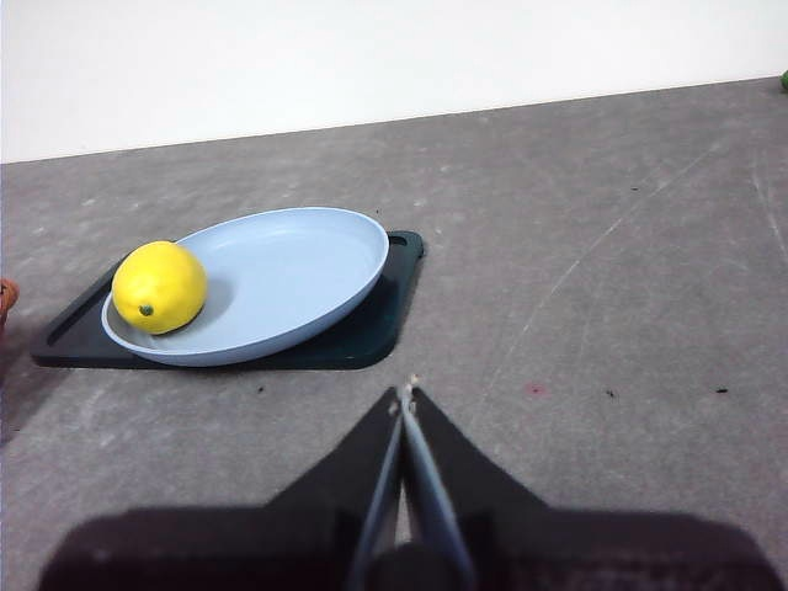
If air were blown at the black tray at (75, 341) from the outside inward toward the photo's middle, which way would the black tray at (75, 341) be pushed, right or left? right
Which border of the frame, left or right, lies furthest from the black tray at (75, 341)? right
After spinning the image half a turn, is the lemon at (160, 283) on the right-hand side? yes
